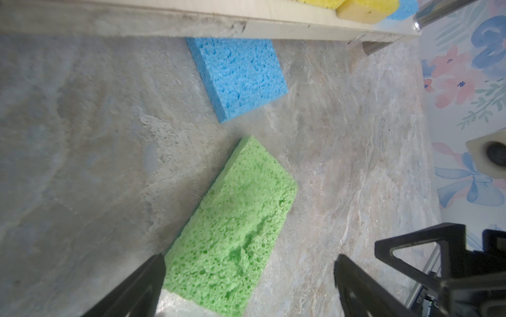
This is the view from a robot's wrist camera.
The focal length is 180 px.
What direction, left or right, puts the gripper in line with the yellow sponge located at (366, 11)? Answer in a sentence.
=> With the gripper as reference, the yellow sponge located at (366, 11) sits to the right.
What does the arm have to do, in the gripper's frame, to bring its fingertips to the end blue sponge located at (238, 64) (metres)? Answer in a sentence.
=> Relative to the gripper's fingertips, the end blue sponge located at (238, 64) is positioned 0.007 m to the left, 0.090 m up and 0.104 m forward.
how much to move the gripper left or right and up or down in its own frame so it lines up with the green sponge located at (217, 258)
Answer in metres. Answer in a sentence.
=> The gripper should go 0.022 m to the left and 0.027 m down.
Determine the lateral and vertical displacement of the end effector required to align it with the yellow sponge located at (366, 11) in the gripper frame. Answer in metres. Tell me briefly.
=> Go 0.097 m to the right and 0.125 m up.
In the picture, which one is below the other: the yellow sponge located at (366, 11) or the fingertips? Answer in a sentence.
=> In the picture, the fingertips are below the yellow sponge located at (366, 11).
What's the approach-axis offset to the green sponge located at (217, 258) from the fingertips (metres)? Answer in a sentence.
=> Counting only the direction the gripper points, the green sponge located at (217, 258) is ahead of the jaw tips by 0.024 m.
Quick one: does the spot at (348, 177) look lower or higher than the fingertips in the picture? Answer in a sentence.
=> The spot at (348, 177) is higher in the picture.
